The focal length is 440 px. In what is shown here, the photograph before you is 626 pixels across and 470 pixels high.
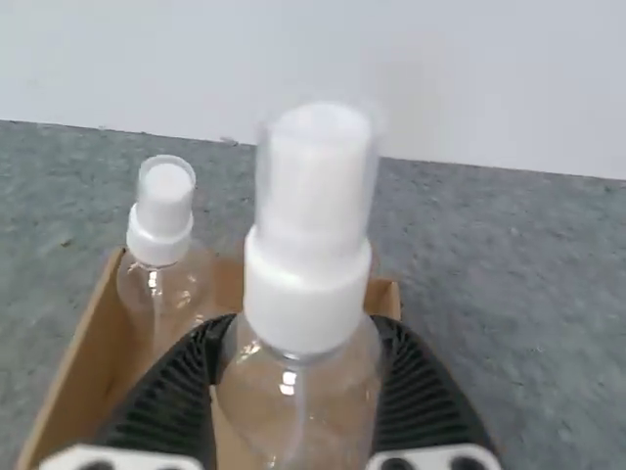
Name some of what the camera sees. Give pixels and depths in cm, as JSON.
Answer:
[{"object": "capped bottle", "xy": [308, 293], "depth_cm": 9.7}]

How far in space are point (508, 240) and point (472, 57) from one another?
17.2cm

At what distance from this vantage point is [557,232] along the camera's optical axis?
42.8cm

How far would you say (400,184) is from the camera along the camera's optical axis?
45.2 centimetres

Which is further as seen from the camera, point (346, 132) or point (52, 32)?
point (52, 32)

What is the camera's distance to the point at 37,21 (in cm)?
37.1

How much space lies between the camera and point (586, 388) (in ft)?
1.104

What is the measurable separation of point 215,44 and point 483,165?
0.309 metres

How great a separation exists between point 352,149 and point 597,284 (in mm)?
396

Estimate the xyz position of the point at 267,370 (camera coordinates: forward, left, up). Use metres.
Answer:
(0.109, 0.013, -0.033)

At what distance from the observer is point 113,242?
1.212ft

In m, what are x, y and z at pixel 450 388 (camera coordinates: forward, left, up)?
(0.098, -0.029, -0.034)

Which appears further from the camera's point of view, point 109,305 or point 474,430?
point 109,305

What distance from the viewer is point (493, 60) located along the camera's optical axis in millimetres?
400

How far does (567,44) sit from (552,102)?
0.058m

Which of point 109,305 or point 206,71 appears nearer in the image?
point 109,305

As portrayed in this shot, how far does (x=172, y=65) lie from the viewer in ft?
1.326

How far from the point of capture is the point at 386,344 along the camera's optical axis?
0.391ft
